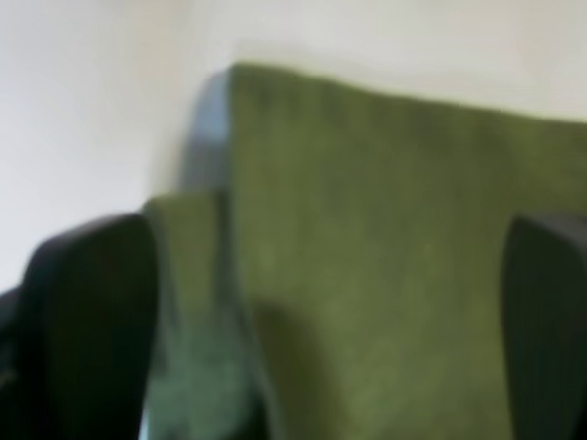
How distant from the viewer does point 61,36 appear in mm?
169

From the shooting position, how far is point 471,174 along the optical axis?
16.6cm

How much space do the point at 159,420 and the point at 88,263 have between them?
6.9 centimetres

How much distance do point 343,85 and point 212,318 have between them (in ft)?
0.20

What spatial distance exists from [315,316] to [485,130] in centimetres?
6.3

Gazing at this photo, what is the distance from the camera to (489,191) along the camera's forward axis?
0.17m

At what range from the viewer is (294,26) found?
0.17 metres

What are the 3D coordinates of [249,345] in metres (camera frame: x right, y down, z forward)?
(-0.009, 0.027, 0.147)

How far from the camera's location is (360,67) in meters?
0.17

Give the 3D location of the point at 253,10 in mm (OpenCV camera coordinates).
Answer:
(-9, -49, 174)

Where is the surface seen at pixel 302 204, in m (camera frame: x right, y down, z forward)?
(0.002, -0.003, 0.154)

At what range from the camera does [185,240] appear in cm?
15.2

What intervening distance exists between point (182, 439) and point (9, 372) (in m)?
0.08

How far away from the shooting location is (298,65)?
6.78 inches

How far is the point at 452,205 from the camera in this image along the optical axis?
0.535ft

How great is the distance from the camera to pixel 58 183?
0.532 feet

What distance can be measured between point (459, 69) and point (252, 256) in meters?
0.07
